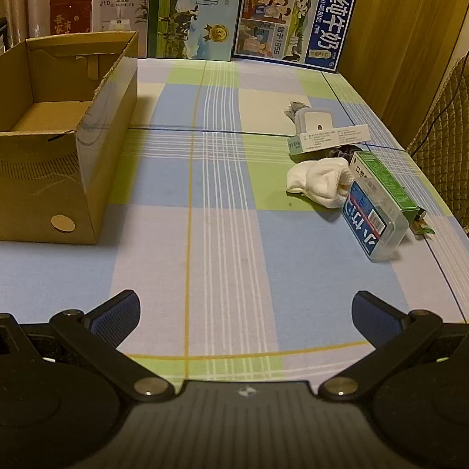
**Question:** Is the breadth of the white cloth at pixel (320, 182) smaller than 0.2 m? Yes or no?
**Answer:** Yes

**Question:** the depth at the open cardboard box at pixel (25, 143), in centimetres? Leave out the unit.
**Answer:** 20.8

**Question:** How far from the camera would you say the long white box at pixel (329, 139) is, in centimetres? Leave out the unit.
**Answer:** 44.1

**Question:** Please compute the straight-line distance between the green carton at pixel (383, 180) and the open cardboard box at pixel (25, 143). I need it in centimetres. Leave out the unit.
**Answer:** 34.9

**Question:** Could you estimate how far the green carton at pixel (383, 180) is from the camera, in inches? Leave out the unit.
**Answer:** 13.2

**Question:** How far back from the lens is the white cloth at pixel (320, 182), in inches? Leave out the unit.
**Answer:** 14.5

